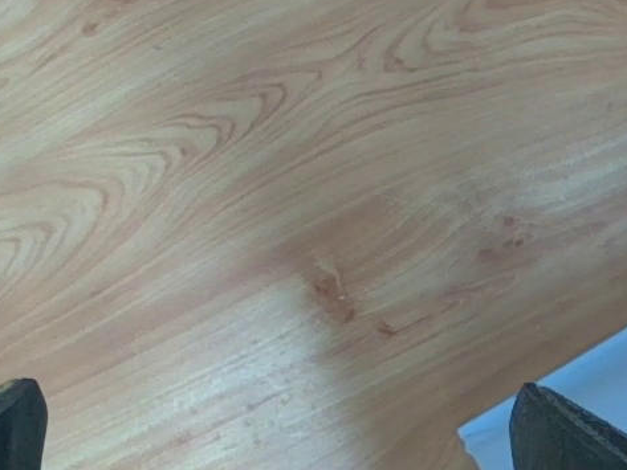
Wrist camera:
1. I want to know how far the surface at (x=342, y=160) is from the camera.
16.5 inches
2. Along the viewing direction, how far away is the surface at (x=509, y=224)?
16.6 inches
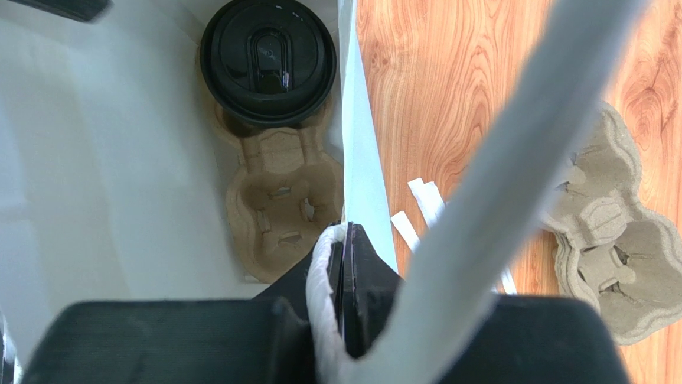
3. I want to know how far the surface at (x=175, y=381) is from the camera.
1.2 inches
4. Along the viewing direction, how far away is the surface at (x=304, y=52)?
9.6 inches
